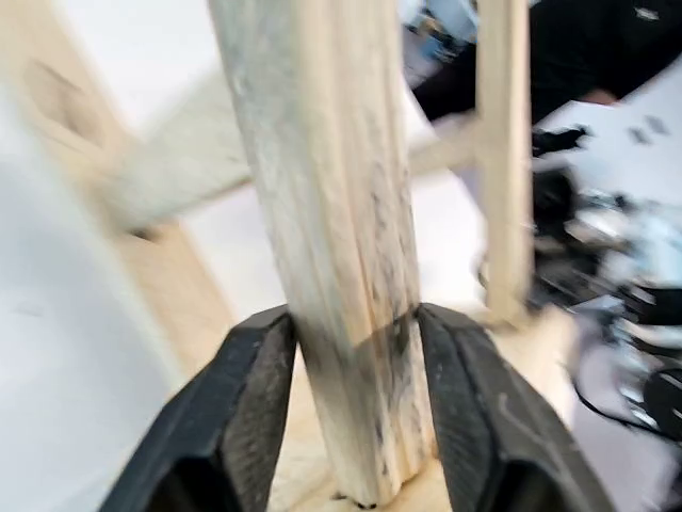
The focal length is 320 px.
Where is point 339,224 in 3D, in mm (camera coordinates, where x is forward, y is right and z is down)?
(74, -3, -13)

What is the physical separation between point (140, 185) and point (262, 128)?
88mm

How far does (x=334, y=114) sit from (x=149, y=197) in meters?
0.101

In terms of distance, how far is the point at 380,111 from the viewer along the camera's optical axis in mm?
77

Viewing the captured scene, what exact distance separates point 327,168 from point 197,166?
0.212 ft

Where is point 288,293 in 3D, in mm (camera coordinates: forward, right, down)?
(85, -17, 3)

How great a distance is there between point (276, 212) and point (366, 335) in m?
0.038

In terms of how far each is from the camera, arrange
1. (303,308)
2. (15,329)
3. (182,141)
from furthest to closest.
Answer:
(15,329)
(182,141)
(303,308)

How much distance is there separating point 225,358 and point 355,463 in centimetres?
5.6

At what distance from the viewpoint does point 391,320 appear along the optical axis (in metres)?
0.084

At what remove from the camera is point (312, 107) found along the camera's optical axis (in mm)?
68

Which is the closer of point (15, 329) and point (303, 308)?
point (303, 308)

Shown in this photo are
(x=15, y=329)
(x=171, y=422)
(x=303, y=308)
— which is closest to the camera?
(x=171, y=422)

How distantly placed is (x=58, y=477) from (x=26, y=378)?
45mm

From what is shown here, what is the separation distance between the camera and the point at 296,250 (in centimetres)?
7.9

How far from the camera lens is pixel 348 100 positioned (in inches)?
2.81

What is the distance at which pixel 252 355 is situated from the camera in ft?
0.218

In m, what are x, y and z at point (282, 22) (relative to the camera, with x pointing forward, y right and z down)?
(0.065, -0.014, -0.052)

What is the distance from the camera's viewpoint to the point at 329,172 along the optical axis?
0.233ft

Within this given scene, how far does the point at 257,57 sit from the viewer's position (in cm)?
6.9

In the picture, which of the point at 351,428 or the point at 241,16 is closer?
the point at 241,16

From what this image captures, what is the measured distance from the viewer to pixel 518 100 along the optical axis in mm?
158

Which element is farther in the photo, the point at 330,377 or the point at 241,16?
the point at 330,377
